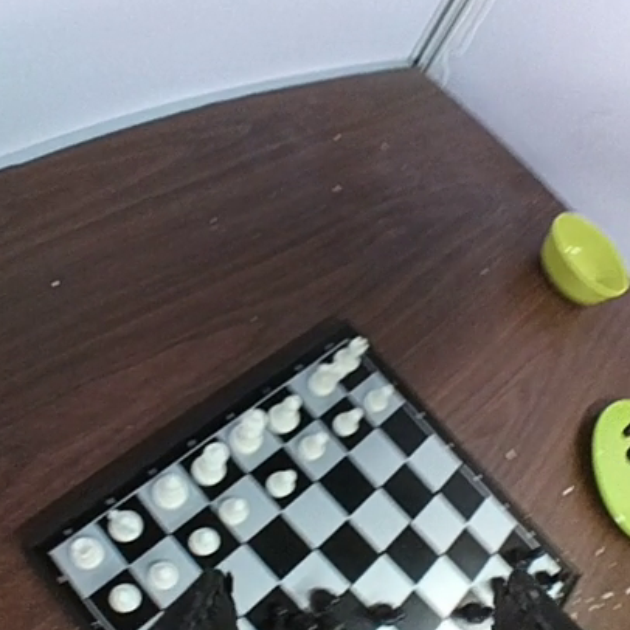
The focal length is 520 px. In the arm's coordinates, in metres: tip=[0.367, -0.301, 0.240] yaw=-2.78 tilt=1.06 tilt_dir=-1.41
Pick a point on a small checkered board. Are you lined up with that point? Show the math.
Small checkered board: pixel (390, 520)
Spot straight below the gripper: (232, 618)
Offset right in the picture ≈ 0.098 m
Offset up in the picture ≈ 0.072 m
Picture right, in the arm's axes = (cos(yaw), sin(yaw)) = (cos(-2.78), sin(-2.78)) = (-0.935, -0.354)
Picture up, in the arm's axes = (-sin(yaw), cos(yaw)) = (0.354, -0.935)
Move = offset right × picture right + offset up × picture up = 0.098 × (-0.935, -0.354) + 0.072 × (0.354, -0.935) = (-0.066, -0.102) m
Goal = tip + move = (0.367, -0.301) + (-0.066, -0.102) = (0.301, -0.403) m
Distance to move = √((-0.066)² + (-0.102)²) = 0.121 m
Lined up (within 0.02 m)? 0.121 ≥ 0.02, so no
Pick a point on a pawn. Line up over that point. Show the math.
Pawn: pixel (345, 424)
Spot straight below the gripper: (232, 618)
Offset right in the picture ≈ 0.061 m
Offset up in the picture ≈ 0.134 m
Picture right, in the arm's axes = (cos(yaw), sin(yaw)) = (cos(-2.78), sin(-2.78)) = (-0.935, -0.354)
Picture up, in the arm's axes = (-sin(yaw), cos(yaw)) = (0.354, -0.935)
Move = offset right × picture right + offset up × picture up = 0.061 × (-0.935, -0.354) + 0.134 × (0.354, -0.935) = (-0.010, -0.147) m
Goal = tip + move = (0.367, -0.301) + (-0.010, -0.147) = (0.357, -0.448) m
Distance to move = √((-0.010)² + (-0.147)²) = 0.147 m
Lined up to begin with (within 0.02 m)? 0.147 ≥ 0.02, so no
